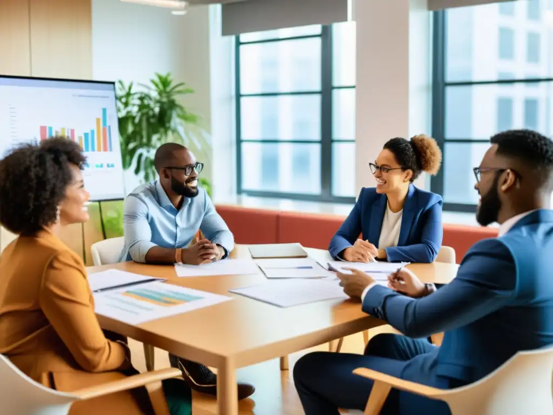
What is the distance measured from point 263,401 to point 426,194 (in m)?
1.33

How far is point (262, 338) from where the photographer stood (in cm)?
185

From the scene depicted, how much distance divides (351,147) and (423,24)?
4.74 ft

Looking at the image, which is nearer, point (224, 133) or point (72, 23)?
point (72, 23)

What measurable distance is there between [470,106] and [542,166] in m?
3.86

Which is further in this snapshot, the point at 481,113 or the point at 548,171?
the point at 481,113

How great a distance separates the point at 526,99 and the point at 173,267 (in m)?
3.54

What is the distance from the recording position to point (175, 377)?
2.15 metres

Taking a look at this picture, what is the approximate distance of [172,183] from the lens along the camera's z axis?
3316 millimetres

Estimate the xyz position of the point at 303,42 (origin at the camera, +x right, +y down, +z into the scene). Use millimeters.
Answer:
(259, -1594, 6547)

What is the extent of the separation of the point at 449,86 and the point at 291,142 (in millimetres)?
1766

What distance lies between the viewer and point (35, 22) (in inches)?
203

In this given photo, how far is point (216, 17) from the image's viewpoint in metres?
6.82

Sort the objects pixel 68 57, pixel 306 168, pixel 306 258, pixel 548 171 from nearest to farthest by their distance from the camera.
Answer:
1. pixel 548 171
2. pixel 306 258
3. pixel 68 57
4. pixel 306 168

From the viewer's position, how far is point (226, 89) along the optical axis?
23.0 ft

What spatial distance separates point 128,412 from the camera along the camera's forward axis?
1966 millimetres

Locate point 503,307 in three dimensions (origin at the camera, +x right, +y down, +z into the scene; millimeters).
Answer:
(599, 263, 1785)

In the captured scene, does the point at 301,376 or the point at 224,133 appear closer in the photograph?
the point at 301,376

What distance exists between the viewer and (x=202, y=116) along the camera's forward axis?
22.0ft

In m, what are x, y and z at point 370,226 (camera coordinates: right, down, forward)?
(0.47, 0.10, 3.39)

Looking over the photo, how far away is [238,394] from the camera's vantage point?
11.0 ft

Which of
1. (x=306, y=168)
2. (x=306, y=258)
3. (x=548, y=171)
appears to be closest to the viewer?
(x=548, y=171)

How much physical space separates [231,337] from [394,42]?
3.80m
